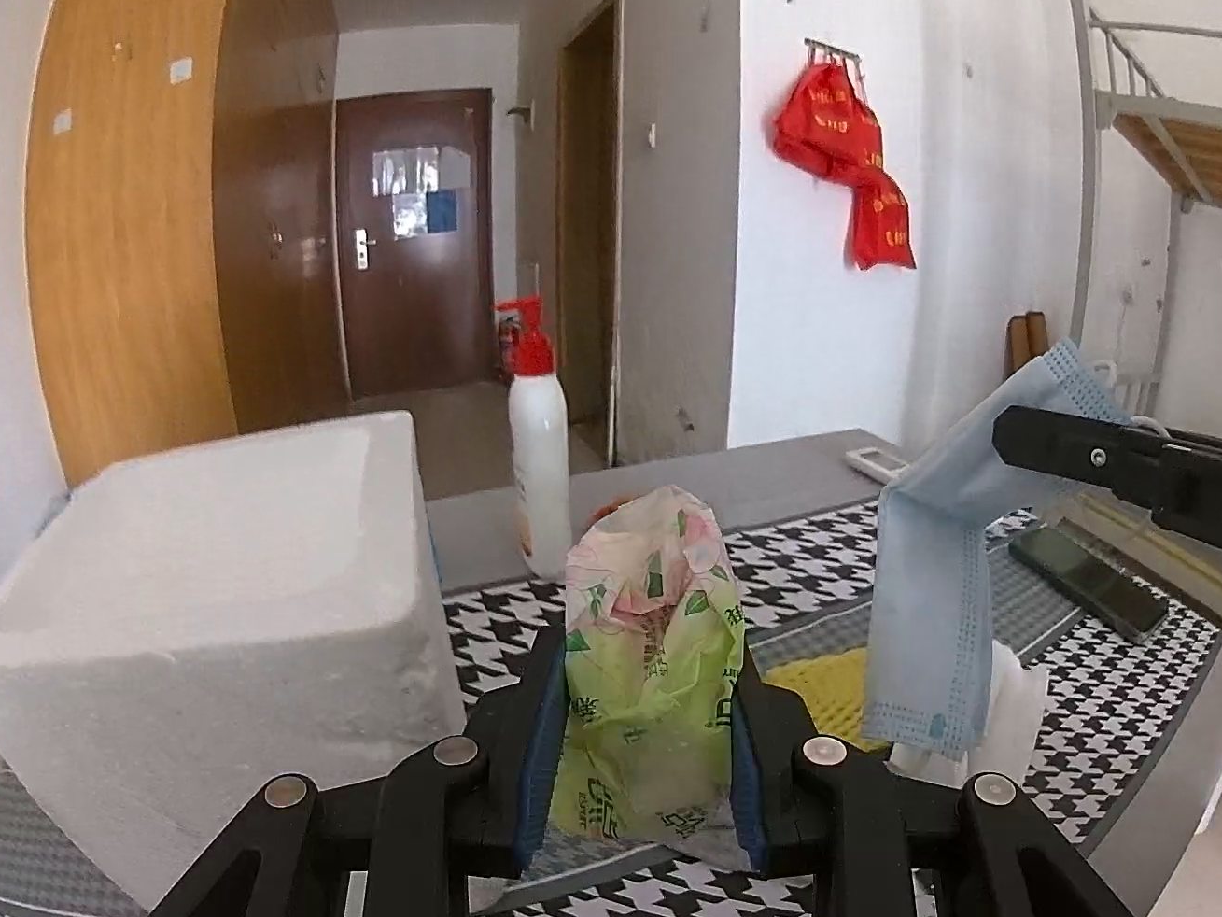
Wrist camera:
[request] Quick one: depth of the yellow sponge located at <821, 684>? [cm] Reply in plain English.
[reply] The estimated depth of the yellow sponge located at <821, 684> from the camera is 29.9 centimetres.
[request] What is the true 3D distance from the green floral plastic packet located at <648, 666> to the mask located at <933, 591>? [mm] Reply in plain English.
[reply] distance from the green floral plastic packet located at <648, 666> to the mask located at <933, 591> is roughly 118 millimetres
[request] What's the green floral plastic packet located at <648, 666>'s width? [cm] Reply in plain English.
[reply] The green floral plastic packet located at <648, 666> is approximately 3.4 centimetres in width.
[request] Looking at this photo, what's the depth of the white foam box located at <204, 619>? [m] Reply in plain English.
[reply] In camera coordinates, the white foam box located at <204, 619> has a depth of 0.111 metres.
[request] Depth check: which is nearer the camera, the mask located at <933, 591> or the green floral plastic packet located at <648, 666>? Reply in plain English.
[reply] Comparing the mask located at <933, 591> with the green floral plastic packet located at <648, 666>, the nearer to the camera is the green floral plastic packet.
